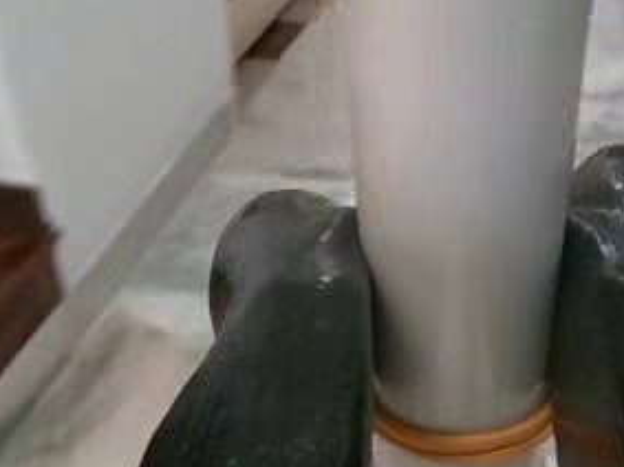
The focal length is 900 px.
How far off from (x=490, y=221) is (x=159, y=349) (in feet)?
3.703

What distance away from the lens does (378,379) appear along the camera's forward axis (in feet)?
0.305

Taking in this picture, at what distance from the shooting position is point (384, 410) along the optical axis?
0.310ft

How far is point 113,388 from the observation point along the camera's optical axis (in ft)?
3.681

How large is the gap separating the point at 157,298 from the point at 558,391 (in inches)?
47.15

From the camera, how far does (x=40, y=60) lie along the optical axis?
1.019m

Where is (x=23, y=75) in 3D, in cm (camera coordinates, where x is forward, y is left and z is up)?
(99.2, 30.8, 17.0)

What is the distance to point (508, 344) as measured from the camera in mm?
87

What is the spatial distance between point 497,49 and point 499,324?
0.096ft

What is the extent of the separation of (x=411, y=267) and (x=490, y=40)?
0.024 m

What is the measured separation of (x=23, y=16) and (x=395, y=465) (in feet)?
3.175

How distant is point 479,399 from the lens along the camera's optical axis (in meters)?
0.091

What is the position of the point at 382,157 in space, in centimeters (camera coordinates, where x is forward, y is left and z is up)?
(7.8, -0.6, 0.7)

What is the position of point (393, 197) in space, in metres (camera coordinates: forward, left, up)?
(0.080, -0.007, 0.003)

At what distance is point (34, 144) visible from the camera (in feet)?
3.371

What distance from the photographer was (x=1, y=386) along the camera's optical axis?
3.359 feet

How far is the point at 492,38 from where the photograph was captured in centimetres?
6.7
